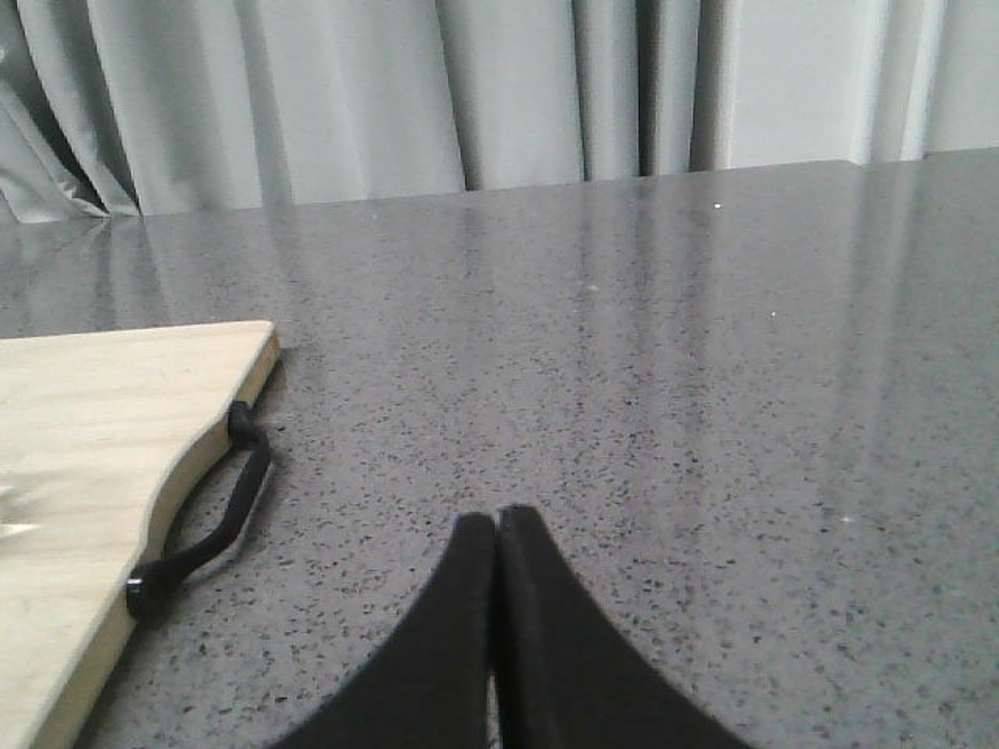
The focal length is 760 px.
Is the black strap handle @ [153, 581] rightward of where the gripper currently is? No
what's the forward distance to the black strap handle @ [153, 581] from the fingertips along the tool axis Estimated 8.7 cm.
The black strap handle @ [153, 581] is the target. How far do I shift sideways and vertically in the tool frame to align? Move the gripper 10.0 cm to the left and 6.7 cm down.
